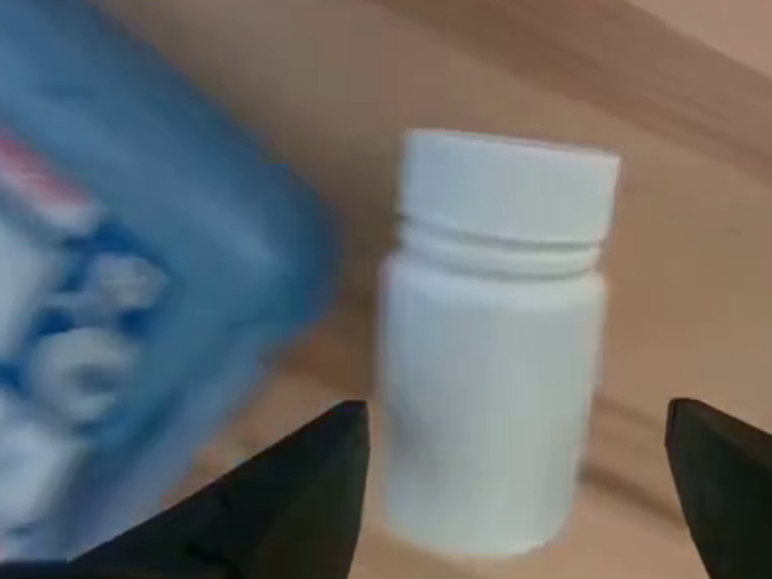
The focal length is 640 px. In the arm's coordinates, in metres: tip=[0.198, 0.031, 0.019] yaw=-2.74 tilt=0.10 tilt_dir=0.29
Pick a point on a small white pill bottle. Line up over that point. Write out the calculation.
Small white pill bottle: pixel (497, 349)
Going straight down, the gripper lands at: (535, 439)
Gap right in the picture ≈ -0.006 m
Gap up in the picture ≈ 0.016 m
Picture right, in the arm's axes = (cos(yaw), sin(yaw)) = (cos(-2.74), sin(-2.74)) = (-0.920, -0.391)
Picture up, in the arm's axes = (-sin(yaw), cos(yaw)) = (0.391, -0.920)
Move = gap right * picture right + gap up * picture up = -0.006 * (-0.920, -0.391) + 0.016 * (0.391, -0.920) = (0.012, -0.012) m
Target = tip + move = (0.198, 0.031) + (0.012, -0.012) = (0.210, 0.019) m
Distance to move = sqrt(0.012^2 + (-0.012)^2) = 0.017 m
Lined up to begin with (within 0.02 m)? 0.017 < 0.02, so yes
